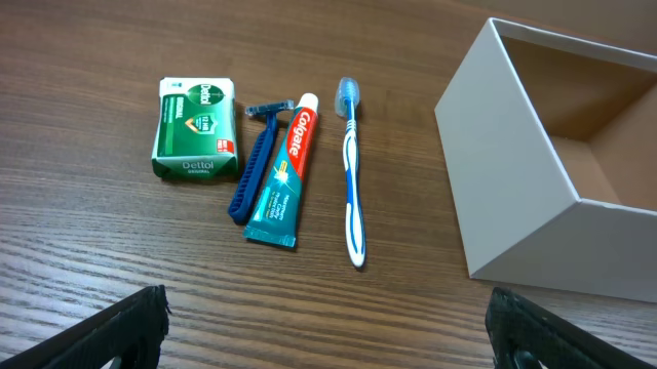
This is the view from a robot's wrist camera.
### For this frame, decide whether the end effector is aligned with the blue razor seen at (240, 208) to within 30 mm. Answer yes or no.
No.

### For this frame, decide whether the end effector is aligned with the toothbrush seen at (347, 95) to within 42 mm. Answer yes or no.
Yes.

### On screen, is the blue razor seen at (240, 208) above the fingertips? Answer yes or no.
Yes.

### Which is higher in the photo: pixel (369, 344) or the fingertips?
The fingertips.

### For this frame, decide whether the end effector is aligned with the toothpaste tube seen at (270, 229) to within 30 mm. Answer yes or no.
No.

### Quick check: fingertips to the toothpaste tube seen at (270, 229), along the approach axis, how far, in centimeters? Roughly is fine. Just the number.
12

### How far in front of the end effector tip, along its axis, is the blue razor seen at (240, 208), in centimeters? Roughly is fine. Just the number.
13

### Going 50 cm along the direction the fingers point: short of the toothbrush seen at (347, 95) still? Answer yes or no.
No.

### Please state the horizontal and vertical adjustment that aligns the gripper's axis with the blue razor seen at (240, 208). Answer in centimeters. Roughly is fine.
6 to the left / 4 down

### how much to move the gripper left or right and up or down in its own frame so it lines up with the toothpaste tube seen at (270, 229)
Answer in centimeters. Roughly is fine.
4 to the left / 5 down

